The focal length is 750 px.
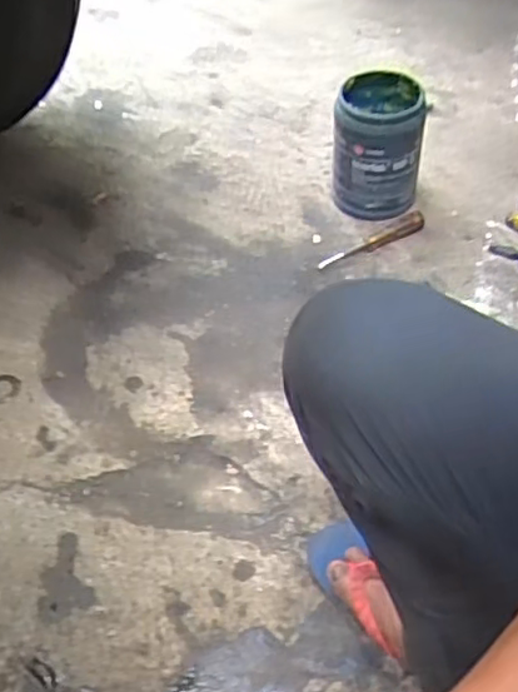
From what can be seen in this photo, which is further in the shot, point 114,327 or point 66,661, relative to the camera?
point 114,327

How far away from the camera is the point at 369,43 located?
1512 millimetres

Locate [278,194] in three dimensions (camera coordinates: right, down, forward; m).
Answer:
(0.032, -0.244, 1.215)

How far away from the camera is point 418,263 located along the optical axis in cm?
109.4

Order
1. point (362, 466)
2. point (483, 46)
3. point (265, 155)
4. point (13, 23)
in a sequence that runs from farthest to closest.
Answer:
point (483, 46) → point (265, 155) → point (13, 23) → point (362, 466)

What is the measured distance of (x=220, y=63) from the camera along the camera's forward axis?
4.744ft

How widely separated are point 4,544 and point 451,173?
878 millimetres

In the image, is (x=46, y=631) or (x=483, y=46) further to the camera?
(x=483, y=46)

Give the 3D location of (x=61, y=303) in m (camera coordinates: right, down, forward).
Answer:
(-0.280, -0.060, 1.081)

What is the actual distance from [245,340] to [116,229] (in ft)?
0.994

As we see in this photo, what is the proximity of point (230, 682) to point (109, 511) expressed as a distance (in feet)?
0.806

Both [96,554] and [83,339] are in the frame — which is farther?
[83,339]

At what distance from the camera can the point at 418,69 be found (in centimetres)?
141.6

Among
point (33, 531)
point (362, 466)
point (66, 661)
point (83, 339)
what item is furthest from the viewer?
point (83, 339)

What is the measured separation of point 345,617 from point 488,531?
38.9 cm

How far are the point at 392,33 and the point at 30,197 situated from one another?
81.1 cm

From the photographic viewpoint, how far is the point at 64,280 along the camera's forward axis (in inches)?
43.57

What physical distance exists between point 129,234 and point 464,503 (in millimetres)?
844

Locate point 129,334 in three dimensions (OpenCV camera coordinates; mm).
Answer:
(-178, -15, 1043)

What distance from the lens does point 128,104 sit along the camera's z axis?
1387mm

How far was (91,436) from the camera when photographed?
945 millimetres

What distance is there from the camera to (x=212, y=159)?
1275 mm

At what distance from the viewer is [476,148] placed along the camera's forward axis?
4.151 feet
